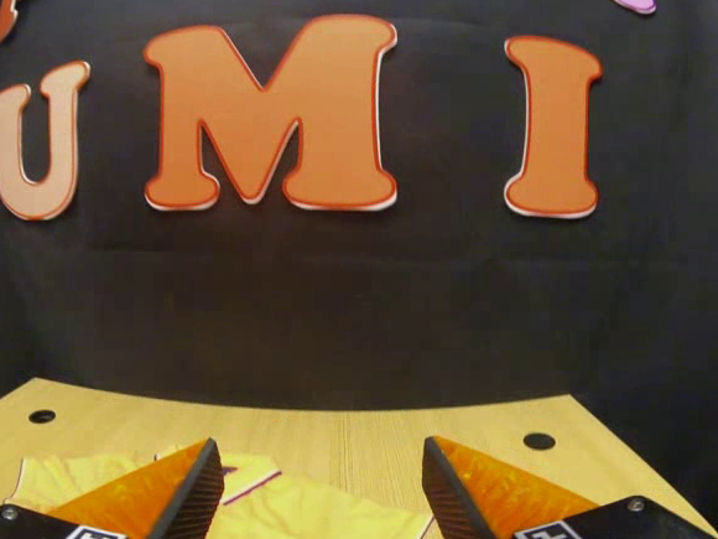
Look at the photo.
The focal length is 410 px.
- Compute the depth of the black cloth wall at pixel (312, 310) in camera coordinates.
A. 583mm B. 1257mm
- A.
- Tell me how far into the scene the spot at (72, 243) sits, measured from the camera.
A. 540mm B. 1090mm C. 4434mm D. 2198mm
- A.
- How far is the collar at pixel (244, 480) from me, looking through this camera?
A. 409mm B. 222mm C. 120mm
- A.
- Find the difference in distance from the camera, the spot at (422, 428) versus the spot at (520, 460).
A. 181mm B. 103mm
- B.
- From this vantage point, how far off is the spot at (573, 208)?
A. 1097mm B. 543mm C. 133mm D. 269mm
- B.
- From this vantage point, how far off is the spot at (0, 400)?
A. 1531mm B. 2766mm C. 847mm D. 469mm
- D.
